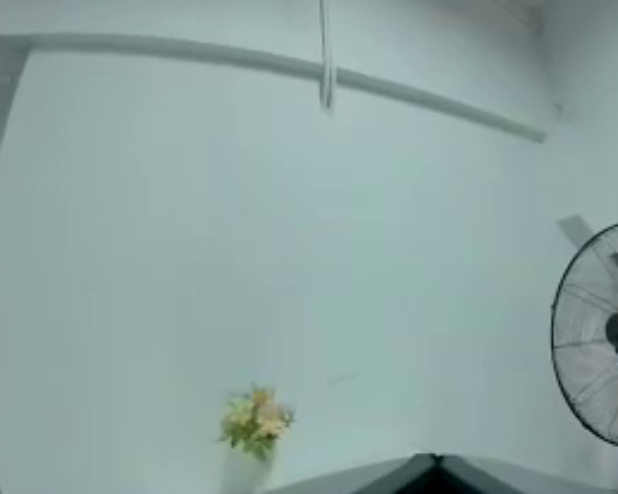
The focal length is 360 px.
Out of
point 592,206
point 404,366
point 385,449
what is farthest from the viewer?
point 592,206

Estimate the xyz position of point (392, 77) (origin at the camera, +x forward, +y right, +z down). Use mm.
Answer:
(1366, 299, -682)

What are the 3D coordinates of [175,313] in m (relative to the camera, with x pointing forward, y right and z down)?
(0.984, -0.361, 0.170)

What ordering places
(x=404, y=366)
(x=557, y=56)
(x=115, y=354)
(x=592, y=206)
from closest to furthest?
(x=115, y=354), (x=404, y=366), (x=592, y=206), (x=557, y=56)

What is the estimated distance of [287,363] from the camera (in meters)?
1.022

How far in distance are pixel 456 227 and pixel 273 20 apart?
105.2cm

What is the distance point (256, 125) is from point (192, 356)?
2.401 ft

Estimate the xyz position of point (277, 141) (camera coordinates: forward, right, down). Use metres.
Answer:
(1.214, -0.108, -0.342)

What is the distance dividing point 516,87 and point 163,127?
1.677 metres

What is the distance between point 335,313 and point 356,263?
0.181 metres

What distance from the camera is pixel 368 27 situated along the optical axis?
4.633ft

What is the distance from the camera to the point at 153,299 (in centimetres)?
97.9

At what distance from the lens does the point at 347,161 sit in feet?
4.158

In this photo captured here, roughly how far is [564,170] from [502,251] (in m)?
0.736

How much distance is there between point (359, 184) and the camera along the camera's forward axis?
1256 millimetres

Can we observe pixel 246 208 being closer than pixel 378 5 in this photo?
Yes

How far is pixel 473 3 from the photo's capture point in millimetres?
1745

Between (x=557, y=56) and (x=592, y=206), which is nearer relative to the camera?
(x=592, y=206)

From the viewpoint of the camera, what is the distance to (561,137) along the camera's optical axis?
1.663m

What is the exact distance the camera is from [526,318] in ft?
4.343

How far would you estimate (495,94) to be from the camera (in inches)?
61.48

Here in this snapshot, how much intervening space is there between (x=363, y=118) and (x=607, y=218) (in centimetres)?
129.9

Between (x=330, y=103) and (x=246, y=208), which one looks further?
(x=330, y=103)
